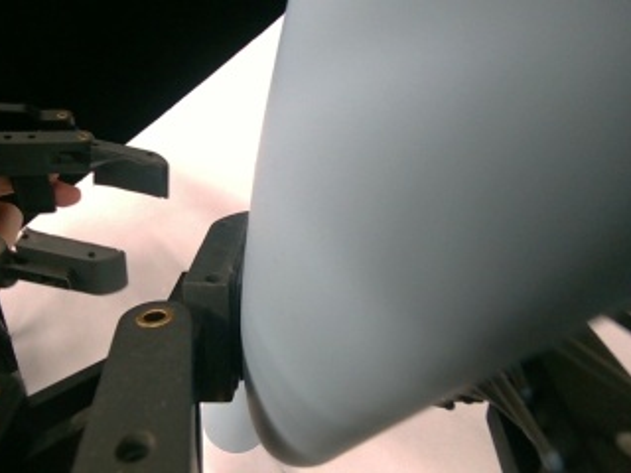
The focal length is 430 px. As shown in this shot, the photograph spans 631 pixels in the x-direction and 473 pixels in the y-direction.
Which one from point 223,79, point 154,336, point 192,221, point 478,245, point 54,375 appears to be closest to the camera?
point 478,245

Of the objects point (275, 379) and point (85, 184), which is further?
point (85, 184)

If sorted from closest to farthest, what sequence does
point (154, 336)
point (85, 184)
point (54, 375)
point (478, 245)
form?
1. point (478, 245)
2. point (154, 336)
3. point (54, 375)
4. point (85, 184)

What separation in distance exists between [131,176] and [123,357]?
0.175 meters

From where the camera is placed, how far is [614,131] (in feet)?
0.114

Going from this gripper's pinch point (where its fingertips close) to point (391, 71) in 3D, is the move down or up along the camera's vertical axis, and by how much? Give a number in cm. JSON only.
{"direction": "up", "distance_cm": 2.1}

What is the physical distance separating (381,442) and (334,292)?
0.152 m

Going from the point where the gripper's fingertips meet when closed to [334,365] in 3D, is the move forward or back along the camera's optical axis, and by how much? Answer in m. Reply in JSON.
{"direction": "back", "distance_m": 0.050}

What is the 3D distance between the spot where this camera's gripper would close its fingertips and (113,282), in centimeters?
10.2

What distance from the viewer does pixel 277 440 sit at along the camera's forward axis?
88 millimetres

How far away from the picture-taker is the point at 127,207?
37.2cm

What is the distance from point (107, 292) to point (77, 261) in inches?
0.72

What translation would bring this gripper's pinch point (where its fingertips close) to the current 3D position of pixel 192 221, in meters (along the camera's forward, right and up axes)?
(0.214, -0.098, 0.018)

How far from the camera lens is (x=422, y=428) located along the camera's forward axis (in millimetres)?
180

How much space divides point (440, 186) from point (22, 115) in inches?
9.15

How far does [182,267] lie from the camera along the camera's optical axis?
0.297 meters

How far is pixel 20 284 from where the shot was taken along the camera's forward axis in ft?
1.167

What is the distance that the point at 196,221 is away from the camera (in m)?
0.324

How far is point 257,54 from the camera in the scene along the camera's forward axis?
0.476 meters

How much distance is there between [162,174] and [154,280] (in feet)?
0.358

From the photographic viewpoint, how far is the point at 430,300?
1.92 inches

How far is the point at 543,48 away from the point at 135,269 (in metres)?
0.323

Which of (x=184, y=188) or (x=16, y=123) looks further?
(x=184, y=188)

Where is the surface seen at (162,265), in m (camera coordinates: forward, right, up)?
(0.306, -0.111, -0.021)

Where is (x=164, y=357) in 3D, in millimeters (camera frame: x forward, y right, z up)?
(63, -23, -18)

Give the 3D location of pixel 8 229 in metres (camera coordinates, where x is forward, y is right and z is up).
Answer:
(0.209, -0.156, 0.003)

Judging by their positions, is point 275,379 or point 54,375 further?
point 54,375
